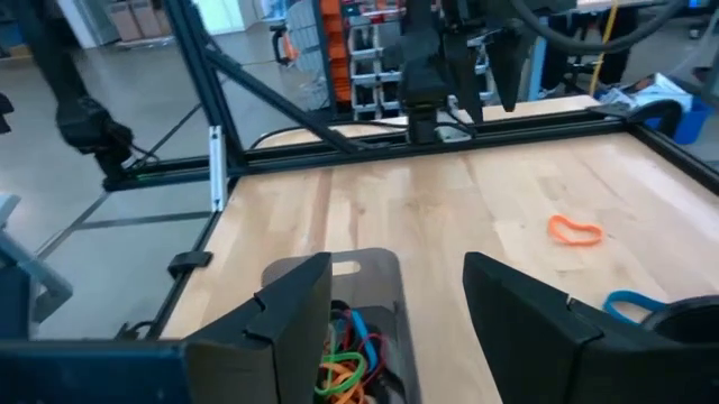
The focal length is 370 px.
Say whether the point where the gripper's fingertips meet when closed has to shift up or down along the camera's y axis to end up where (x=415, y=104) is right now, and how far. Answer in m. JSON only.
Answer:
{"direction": "up", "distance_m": 0.191}

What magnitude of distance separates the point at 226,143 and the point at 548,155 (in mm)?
570

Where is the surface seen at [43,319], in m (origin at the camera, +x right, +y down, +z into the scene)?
(-0.901, 0.327, 1.015)

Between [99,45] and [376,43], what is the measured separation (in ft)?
17.182

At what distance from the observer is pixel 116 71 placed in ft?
15.509

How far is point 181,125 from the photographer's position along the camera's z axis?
3092mm

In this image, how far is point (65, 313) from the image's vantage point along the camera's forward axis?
1569 millimetres

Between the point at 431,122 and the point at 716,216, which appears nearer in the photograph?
the point at 716,216

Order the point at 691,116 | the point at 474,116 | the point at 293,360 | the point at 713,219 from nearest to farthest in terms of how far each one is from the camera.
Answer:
the point at 293,360, the point at 474,116, the point at 713,219, the point at 691,116

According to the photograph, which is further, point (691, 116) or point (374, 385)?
point (691, 116)

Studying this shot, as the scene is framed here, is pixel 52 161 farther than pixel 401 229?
Yes

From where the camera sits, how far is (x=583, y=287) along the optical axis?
15.62 inches

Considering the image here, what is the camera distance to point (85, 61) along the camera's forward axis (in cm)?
519.4

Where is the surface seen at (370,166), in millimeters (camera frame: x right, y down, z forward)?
(16, -69, 667)

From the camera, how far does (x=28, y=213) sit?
2.337 meters

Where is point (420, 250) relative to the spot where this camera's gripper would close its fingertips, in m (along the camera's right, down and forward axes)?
(0.068, 0.043, 0.367)

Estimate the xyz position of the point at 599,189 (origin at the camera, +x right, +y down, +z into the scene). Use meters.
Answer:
(0.351, -0.022, 0.529)

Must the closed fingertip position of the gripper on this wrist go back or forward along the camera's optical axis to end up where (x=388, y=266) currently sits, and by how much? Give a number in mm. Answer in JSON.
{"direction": "forward", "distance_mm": 264}

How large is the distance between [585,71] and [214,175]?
9.860ft

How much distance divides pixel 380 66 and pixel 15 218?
2.516m

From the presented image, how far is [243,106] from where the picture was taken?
10.485ft

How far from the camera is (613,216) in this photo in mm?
480

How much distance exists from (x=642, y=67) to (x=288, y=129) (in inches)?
138.19

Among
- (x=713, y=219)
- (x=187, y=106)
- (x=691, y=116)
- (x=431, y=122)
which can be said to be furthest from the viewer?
(x=187, y=106)

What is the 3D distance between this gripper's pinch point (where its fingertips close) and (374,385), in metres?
0.254

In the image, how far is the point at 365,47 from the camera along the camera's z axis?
212.7 centimetres

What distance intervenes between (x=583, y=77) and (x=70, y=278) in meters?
3.585
